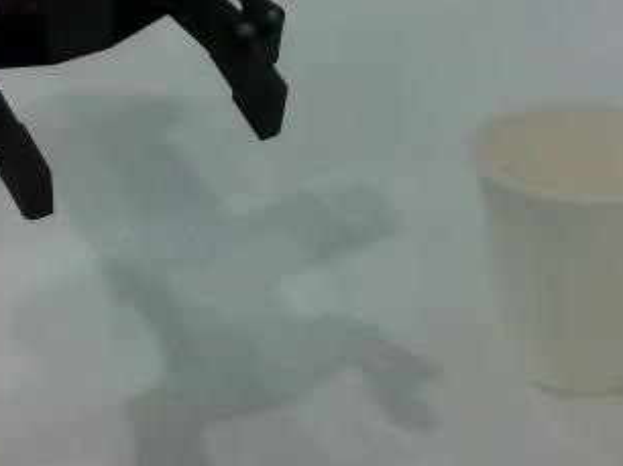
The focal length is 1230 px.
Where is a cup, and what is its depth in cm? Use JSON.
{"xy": [587, 245], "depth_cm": 38.5}
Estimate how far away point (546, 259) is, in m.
0.39
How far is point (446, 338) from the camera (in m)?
0.46
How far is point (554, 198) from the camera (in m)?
0.38
